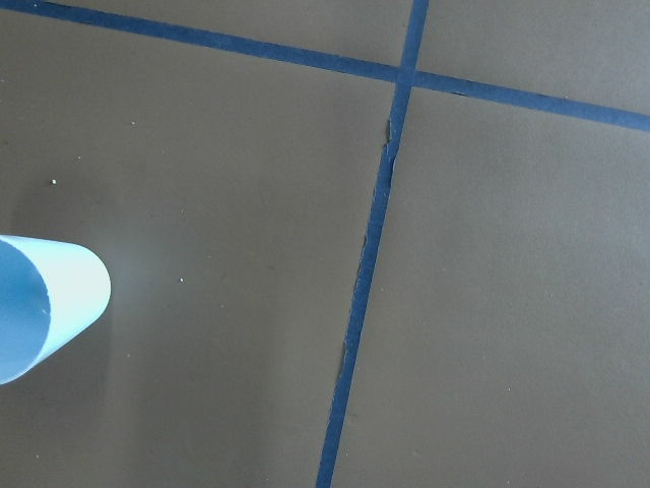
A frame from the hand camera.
The spot at (x=128, y=452) has a depth from the camera of 32 centimetres.
The spot at (x=625, y=43) is at a depth of 30 centimetres.
As the crow flies, the spot at (x=2, y=355) to the spot at (x=128, y=452) is 11 centimetres.
